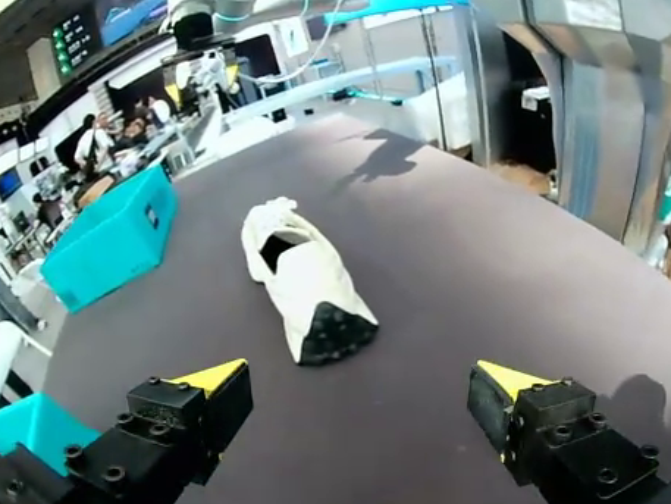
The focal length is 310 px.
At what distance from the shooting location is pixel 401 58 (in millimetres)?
3689

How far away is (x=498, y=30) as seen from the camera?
1.35m

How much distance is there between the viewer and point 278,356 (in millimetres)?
320

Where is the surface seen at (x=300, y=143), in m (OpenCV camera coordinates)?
(-0.117, -0.346, 0.949)

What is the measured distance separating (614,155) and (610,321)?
1.568 ft

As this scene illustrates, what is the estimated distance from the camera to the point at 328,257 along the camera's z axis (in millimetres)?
267

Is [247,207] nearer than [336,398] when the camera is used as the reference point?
No

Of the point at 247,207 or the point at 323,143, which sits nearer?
the point at 247,207

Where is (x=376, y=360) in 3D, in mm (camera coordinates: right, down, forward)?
(38, 105, 285)

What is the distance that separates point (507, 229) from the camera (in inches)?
14.78

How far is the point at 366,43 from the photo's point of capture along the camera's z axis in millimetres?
4119

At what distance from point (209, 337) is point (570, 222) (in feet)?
1.70

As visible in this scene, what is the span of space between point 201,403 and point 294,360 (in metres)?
0.25

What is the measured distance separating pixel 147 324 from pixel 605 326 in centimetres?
61.2

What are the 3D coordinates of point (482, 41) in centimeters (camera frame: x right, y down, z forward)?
(85.2, -127.1, 140.0)

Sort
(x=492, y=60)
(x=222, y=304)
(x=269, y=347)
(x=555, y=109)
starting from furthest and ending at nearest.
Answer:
1. (x=492, y=60)
2. (x=555, y=109)
3. (x=222, y=304)
4. (x=269, y=347)

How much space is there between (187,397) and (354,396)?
221 mm

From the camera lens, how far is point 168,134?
3469 millimetres

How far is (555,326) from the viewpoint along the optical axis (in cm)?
24.3

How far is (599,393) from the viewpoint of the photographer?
0.17m

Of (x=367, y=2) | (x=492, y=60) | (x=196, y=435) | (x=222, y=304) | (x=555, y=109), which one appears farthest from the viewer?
(x=492, y=60)

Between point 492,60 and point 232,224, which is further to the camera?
point 492,60

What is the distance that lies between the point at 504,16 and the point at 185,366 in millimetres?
863
